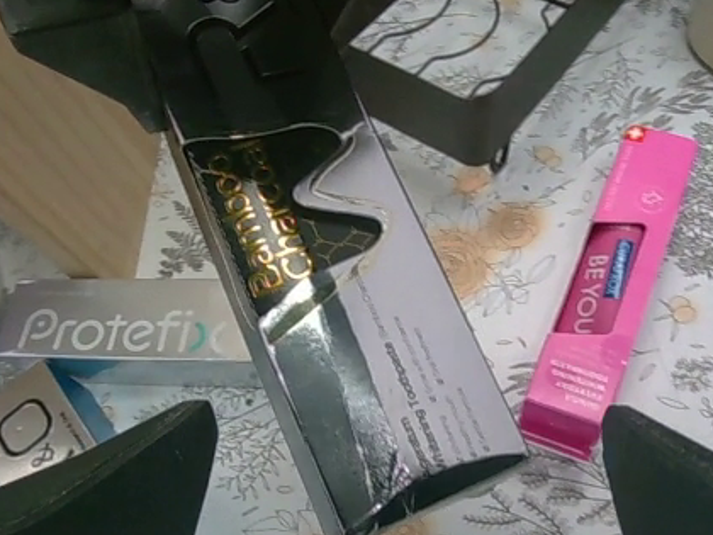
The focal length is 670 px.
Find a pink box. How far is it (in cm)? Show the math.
Pixel: (598, 325)
Opposite edges: (574, 278), (646, 303)
Span in the image = √((646 − 574)² + (303 − 278)²) = 76 px
Actual span ≈ 3.7 cm
Depth = focal length × actual span / span in the image = 670 × 3.7 / 76 = 32.6 cm
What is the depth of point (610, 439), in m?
0.146
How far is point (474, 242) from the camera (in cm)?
36.0
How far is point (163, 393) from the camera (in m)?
0.345
